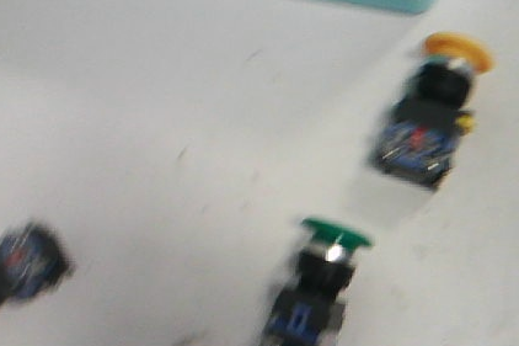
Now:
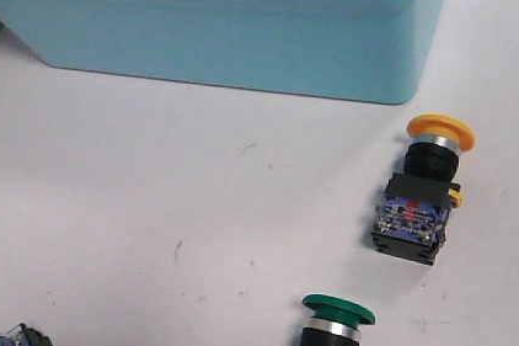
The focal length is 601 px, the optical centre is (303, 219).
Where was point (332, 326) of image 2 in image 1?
[329, 252]
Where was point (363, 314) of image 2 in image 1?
[362, 237]
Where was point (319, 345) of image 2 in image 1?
[314, 269]
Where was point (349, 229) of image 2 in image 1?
[354, 149]
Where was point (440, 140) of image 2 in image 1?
[456, 62]
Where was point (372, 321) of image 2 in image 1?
[371, 244]
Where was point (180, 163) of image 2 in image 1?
[187, 66]
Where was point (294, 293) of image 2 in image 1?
[295, 211]
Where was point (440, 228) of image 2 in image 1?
[448, 156]
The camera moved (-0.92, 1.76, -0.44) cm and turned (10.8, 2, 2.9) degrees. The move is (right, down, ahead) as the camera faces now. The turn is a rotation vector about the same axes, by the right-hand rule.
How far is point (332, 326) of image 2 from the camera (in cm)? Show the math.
Match in image 1: (329, 252)
Lens distortion: small
Without the rotation = (329, 252) rotated by (-10.8, -2, -2.9) degrees = (313, 367)
Shift in y = 367 − 326 = 41 px
Pixels from centre = 367 − 219 = 148 px
Depth = (focal length × move down − pixels from centre × move ahead) / shift = (601 × 1.76 − 148 × (-0.44)) / 41 = (1057.76 − (-65.12)) / 41 = 1122.88 / 41 = 27.4 cm
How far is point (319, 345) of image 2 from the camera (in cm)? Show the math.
Match in image 1: (314, 269)
Lens distortion: small
Without the rotation = (314, 269) rotated by (-10.8, -2, -2.9) degrees = (299, 386)
Shift in y = 386 − 345 = 41 px
Pixels from centre = 386 − 219 = 167 px
Depth = (focal length × move down − pixels from centre × move ahead) / shift = (601 × 1.76 − 167 × (-0.44)) / 41 = (1057.76 − (-73.48)) / 41 = 1131.24 / 41 = 27.6 cm
